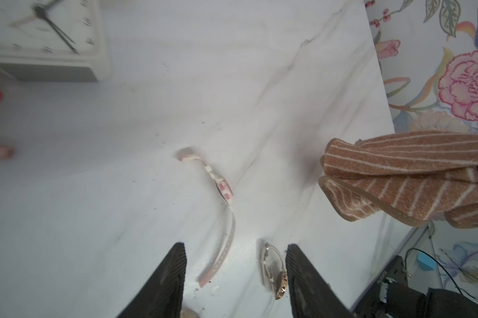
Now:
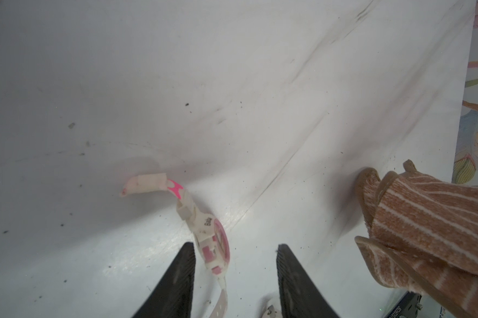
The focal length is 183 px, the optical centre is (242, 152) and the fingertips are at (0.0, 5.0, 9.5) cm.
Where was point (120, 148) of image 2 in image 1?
[174, 143]
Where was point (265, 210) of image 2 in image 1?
[252, 178]
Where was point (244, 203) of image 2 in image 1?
[239, 173]
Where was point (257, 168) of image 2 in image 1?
[243, 153]
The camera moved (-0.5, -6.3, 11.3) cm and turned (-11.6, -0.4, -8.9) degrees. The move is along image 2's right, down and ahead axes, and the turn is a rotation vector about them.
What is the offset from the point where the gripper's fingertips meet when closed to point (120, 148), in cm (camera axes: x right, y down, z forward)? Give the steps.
Match in image 1: (174, 143)
Lens distortion: small
Corrected for the turn = (174, 143) rotated by (11.6, 0.4, 8.9) degrees = (178, 94)
Shift in x = 178 - 120 = 58 px
Pixels from centre = 178 - 242 = -64 px
Depth = (focal length * move right - pixels from centre * move ahead) / shift = (183 * (-0.5) - (-64) * 11.3) / 58 = (-91.5 - (-723.2)) / 58 = 631.7 / 58 = 10.9 cm
Right of the camera = (x - centre x) * depth / focal length = (120 - 242) * 10.9 / 183 = -7.3 cm
Down from the camera = (y - centre y) * depth / focal length = (148 - 152) * 10.9 / 183 = -0.2 cm
Offset = (right, down, depth) - fingertips = (-7.3, -0.2, 10.9) - (0.0, 5.0, 9.5) = (-7.3, -5.2, 1.4) cm
Between the fingers? no
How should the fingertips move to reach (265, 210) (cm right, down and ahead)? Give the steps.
Match in image 1: (252, 178)
Lens distortion: small
Corrected for the turn = (252, 178) rotated by (11.6, 0.4, 8.9) degrees = (252, 142)
Shift in y = 142 - 210 = -68 px
Pixels from centre = 142 - 152 = -10 px
Depth = (focal length * move down - pixels from centre * move ahead) / shift = (183 * (-6.3) - (-10) * 11.3) / (-68) = (-1152.9 - (-113)) / (-68) = -1039.9 / (-68) = 15.3 cm
Right of the camera: about 1.9 cm
Down from the camera: about 4.5 cm
Offset = (right, down, depth) - fingertips = (1.9, 4.5, 15.3) - (0.0, 5.0, 9.5) = (1.9, -0.5, 5.8) cm
Between the fingers? no
